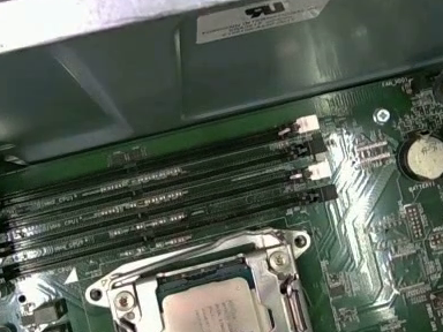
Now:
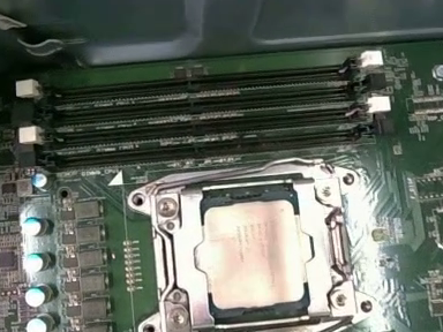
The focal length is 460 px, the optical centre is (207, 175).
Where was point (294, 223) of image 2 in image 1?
[251, 298]
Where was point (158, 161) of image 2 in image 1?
[110, 252]
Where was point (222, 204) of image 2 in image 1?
[178, 289]
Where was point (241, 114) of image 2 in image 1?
[185, 192]
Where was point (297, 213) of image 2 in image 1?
[252, 288]
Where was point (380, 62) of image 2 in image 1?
[316, 127]
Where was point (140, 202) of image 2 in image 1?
[98, 296]
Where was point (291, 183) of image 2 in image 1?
[243, 257]
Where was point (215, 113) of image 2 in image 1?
[159, 195]
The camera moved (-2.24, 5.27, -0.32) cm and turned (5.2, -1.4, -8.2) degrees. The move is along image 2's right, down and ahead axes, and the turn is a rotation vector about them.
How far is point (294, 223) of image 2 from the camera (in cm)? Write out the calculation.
In image 1: (251, 298)
Lens distortion: small
Corrected for the turn = (251, 298) rotated by (-5.2, 1.4, 8.2) degrees = (242, 350)
Disparity in y = 350 − 223 = 127 px
Pixels from centre = 350 − 175 = 175 px
Depth = (focal length × move down − pixels from centre × move ahead) / disparity = (460 × 5.27 − 175 × (-0.32)) / 127 = (2424.2 − (-56)) / 127 = 2480.2 / 127 = 19.5 cm
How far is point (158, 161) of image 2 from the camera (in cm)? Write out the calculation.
In image 1: (110, 252)
Lens distortion: small
Corrected for the turn = (110, 252) rotated by (-5.2, 1.4, 8.2) degrees = (107, 281)
Disparity in y = 281 − 161 = 120 px
Pixels from centre = 281 − 175 = 106 px
Depth = (focal length × move down − pixels from centre × move ahead) / disparity = (460 × 5.27 − 106 × (-0.32)) / 120 = (2424.2 − (-33.92)) / 120 = 2458.12 / 120 = 20.5 cm
